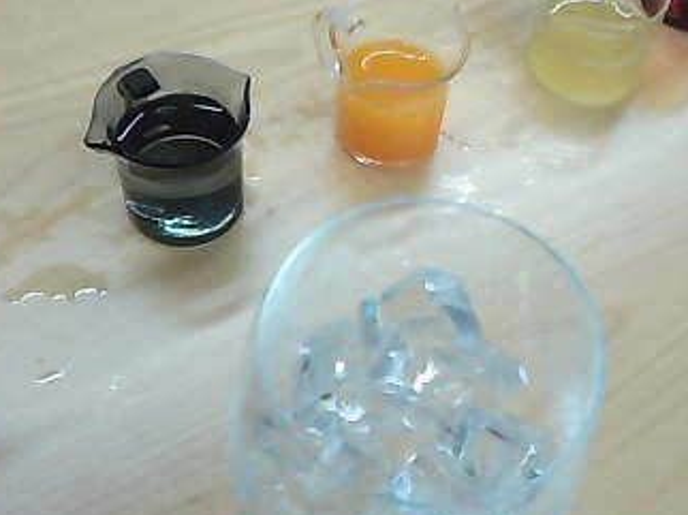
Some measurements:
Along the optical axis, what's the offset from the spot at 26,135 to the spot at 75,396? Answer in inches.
-2.6
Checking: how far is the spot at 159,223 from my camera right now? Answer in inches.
16.2
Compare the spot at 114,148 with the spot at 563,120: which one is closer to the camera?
spot at 114,148
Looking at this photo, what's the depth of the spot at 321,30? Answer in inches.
18.7
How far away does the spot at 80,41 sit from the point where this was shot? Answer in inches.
19.0
